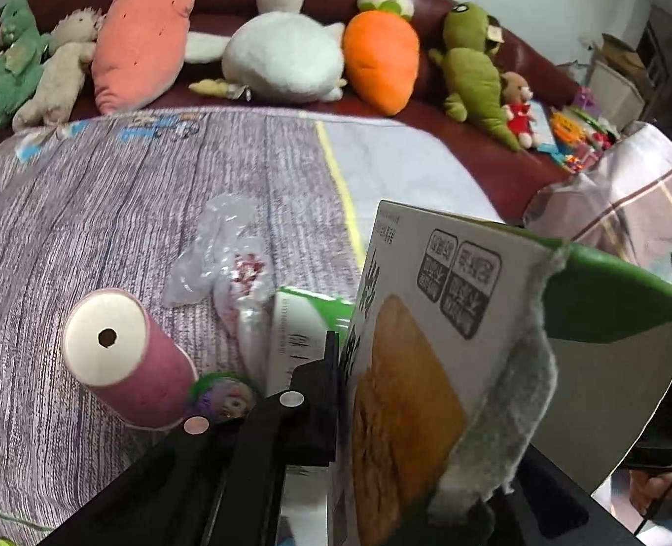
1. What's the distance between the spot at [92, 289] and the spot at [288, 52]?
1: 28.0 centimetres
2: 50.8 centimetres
2
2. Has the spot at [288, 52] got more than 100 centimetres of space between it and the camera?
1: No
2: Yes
1
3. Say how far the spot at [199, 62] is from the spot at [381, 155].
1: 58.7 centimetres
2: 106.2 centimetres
1
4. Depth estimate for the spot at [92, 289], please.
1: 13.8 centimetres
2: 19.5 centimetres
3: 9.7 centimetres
2
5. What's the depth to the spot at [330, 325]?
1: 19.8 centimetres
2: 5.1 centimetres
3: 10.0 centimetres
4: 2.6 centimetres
1
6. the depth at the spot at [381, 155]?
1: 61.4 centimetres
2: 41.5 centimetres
2
